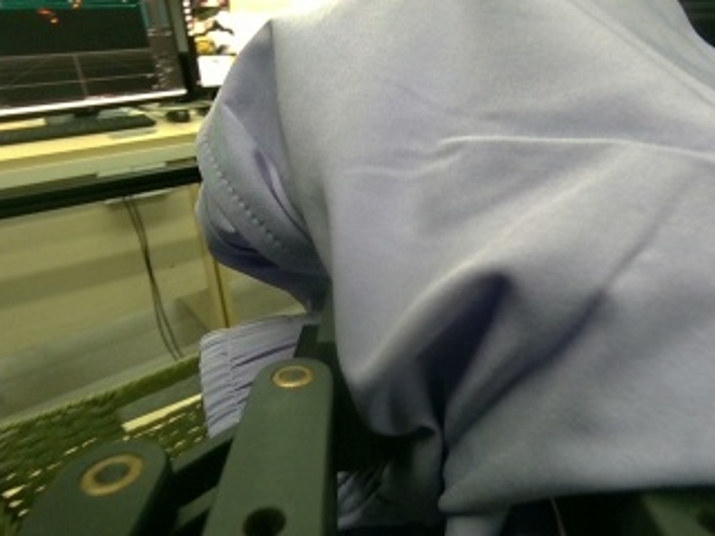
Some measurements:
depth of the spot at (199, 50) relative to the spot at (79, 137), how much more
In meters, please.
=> 0.34
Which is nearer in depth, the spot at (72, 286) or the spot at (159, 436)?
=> spot at (159, 436)
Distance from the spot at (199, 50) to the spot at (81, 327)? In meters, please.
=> 0.98
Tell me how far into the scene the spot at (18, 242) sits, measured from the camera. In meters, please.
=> 1.19
